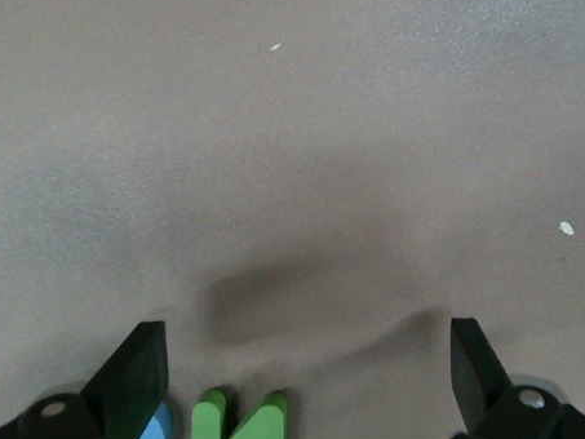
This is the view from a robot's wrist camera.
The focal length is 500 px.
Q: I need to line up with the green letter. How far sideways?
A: 1.6 centimeters left
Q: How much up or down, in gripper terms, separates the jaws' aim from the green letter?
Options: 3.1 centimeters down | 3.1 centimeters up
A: 3.1 centimeters down
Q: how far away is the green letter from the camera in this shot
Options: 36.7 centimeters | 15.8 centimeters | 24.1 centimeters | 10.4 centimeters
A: 15.8 centimeters
